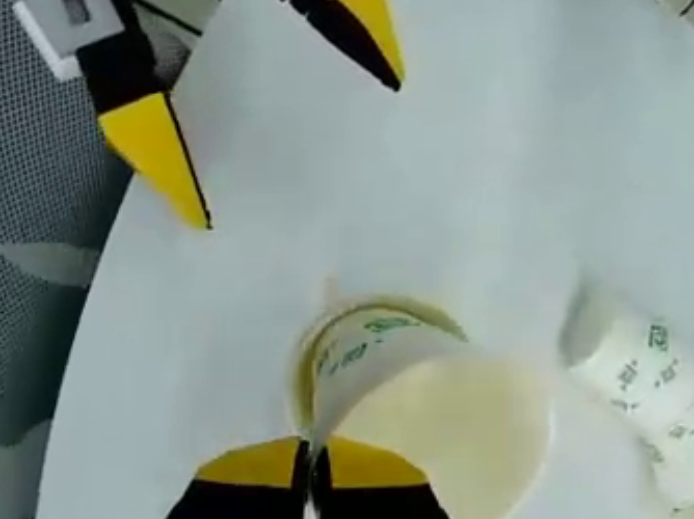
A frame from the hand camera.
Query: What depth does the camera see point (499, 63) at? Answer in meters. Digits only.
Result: 0.274
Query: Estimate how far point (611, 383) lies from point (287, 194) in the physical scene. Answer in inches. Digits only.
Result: 8.7
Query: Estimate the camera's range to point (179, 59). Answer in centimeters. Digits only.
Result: 25.8
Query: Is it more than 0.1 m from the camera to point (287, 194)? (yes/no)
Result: yes
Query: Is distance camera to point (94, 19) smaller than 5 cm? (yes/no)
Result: no
